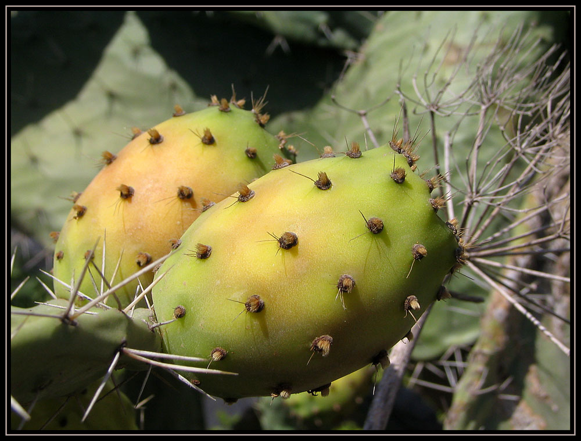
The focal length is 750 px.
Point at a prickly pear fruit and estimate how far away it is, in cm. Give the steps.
Pixel: (306, 273)
Edges: (164, 350), (441, 201)
Apparent size = √((441 − 164)² + (350 − 201)²) = 315 px
Real size ≈ 6.8 cm
Depth = focal length × real size ÷ apparent size = 750 × 6.8 ÷ 315 = 16.2 cm
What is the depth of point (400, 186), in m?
0.17
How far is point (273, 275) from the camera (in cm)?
16.0
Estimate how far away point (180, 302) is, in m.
0.17
